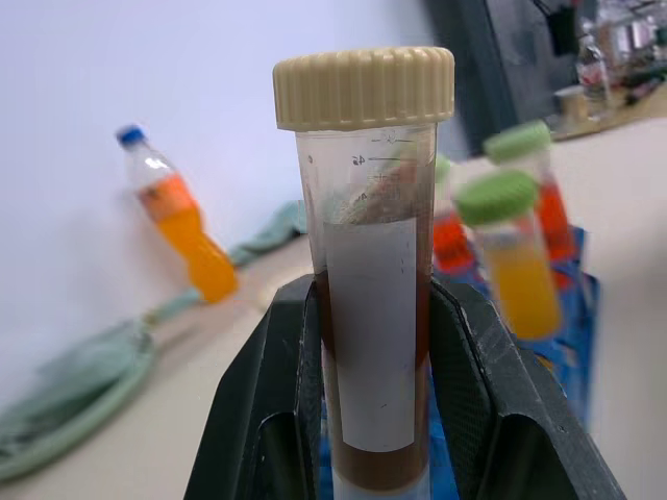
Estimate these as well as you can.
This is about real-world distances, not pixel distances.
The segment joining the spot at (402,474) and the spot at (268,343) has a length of 0.052 m.
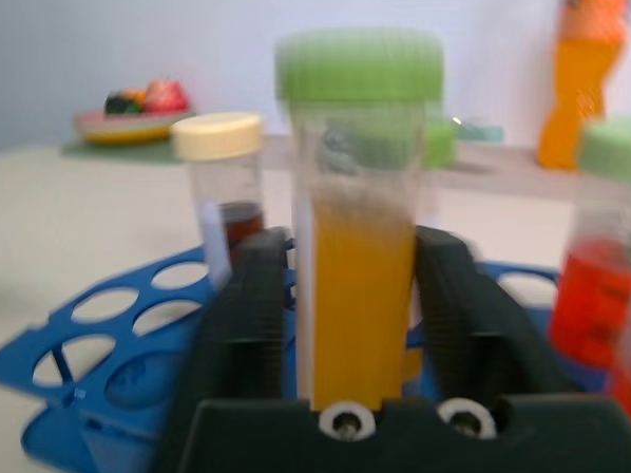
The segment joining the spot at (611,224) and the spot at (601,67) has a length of 0.373 m.
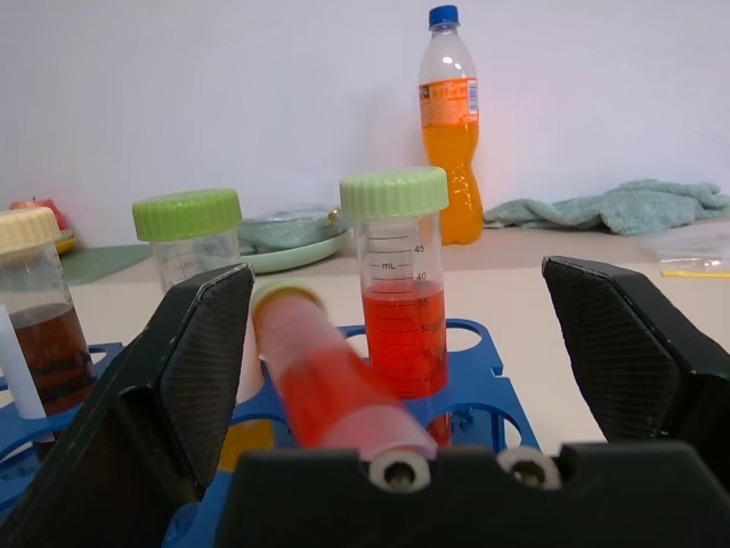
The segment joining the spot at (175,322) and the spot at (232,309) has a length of 0.020 m.
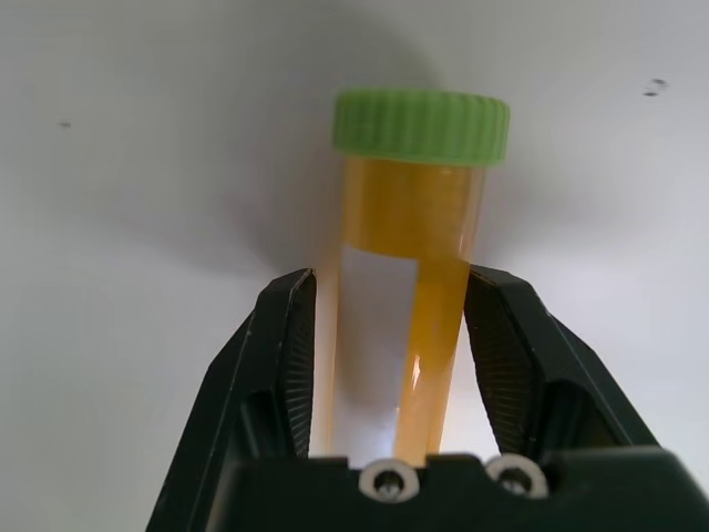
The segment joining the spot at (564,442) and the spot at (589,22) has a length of 0.082 m.
